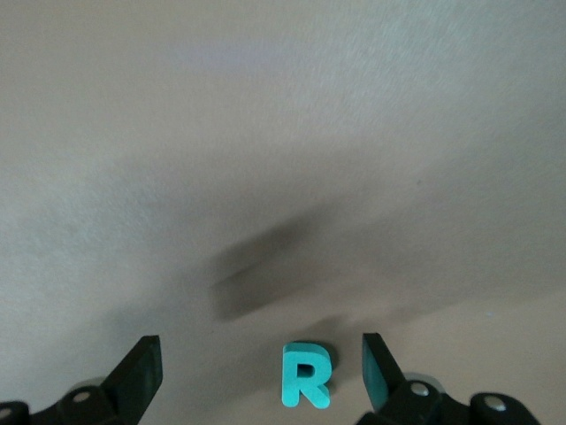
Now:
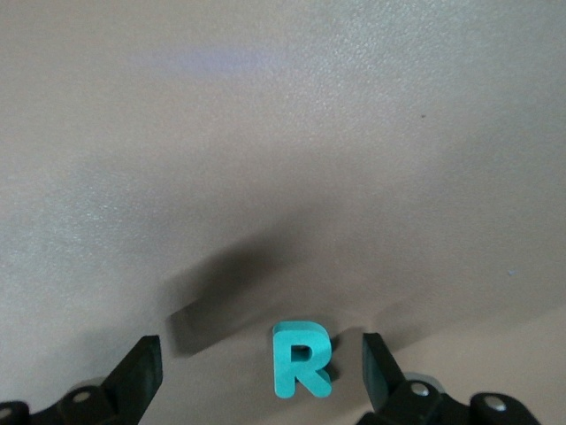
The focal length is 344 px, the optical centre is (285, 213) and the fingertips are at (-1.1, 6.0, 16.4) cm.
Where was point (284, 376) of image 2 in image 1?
[290, 389]
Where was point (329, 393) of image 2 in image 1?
[328, 405]
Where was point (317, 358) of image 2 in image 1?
[318, 375]
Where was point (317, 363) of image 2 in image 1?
[318, 380]
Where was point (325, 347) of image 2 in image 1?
[326, 367]
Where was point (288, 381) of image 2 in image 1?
[294, 393]
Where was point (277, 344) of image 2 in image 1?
[285, 361]
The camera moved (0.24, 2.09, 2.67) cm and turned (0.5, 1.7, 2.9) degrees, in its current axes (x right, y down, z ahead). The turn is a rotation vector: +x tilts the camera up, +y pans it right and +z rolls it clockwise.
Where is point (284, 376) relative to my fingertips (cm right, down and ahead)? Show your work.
Same point in image 1: (290, 389)
Lens distortion: small
Without the rotation = (290, 389) rotated by (-0.5, -1.7, -2.9) degrees = (289, 393)
Parallax in y = 393 - 376 = 17 px
Pixels from centre = 393 - 213 = 180 px
Depth = (focal length · move down - pixels from centre · move ahead) / parallax = (344 · 2.09 - 180 · 2.67) / 17 = (718.96 - 480.6) / 17 = 238.36 / 17 = 14.0 cm
Right of the camera = (x - centre x) · depth / focal length = (284 - 285) · 14.0 / 344 = 0.0 cm
Down from the camera = (y - centre y) · depth / focal length = (376 - 213) · 14.0 / 344 = 6.6 cm
Offset = (right, down, depth) - fingertips = (0.0, 6.6, 14.0) - (-1.1, 6.0, 16.4) = (1.1, 0.6, -2.4) cm
Between the fingers? yes
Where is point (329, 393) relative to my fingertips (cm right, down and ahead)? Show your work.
Same point in image 1: (328, 405)
Lens distortion: small
Without the rotation = (328, 405) rotated by (-0.5, -1.7, -2.9) degrees = (328, 406)
Parallax in y = 406 - 393 = 13 px
Pixels from centre = 406 - 213 = 193 px
Depth = (focal length · move down - pixels from centre · move ahead) / parallax = (344 · 2.09 - 193 · 2.67) / 13 = (718.96 - 515.31) / 13 = 203.65 / 13 = 15.7 cm
Right of the camera = (x - centre x) · depth / focal length = (329 - 285) · 15.7 / 344 = 2.0 cm
Down from the camera = (y - centre y) · depth / focal length = (393 - 213) · 15.7 / 344 = 8.2 cm
Offset = (right, down, depth) - fingertips = (2.0, 8.2, 15.7) - (-1.1, 6.0, 16.4) = (3.1, 2.2, -0.7) cm
Between the fingers? no
